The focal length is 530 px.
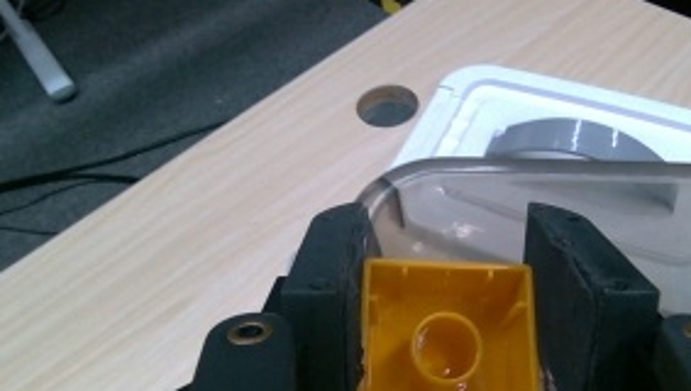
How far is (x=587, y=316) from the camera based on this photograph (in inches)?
2.86

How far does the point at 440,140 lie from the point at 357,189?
0.071 meters

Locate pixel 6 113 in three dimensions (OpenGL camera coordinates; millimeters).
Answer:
(-924, 221, -1563)

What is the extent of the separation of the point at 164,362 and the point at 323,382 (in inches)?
10.65

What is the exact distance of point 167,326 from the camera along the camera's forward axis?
33.3 centimetres

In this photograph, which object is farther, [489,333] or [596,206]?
[596,206]

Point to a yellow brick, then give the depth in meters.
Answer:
(448, 355), 0.094 meters

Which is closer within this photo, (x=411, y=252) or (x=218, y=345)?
(x=218, y=345)

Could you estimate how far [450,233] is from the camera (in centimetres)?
22.7

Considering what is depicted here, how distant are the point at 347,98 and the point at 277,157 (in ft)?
0.259

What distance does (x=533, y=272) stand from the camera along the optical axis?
0.094 m

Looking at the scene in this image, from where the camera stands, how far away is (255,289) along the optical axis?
0.340 m

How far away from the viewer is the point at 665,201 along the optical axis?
0.199m

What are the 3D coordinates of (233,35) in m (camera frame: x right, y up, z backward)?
(-0.330, 0.477, -1.655)

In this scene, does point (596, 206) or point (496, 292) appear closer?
point (496, 292)

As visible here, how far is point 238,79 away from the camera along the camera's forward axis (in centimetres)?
151.6

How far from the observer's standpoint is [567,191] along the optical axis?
0.666ft

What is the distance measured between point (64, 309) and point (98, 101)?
1.322m

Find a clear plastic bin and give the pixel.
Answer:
(640, 179)
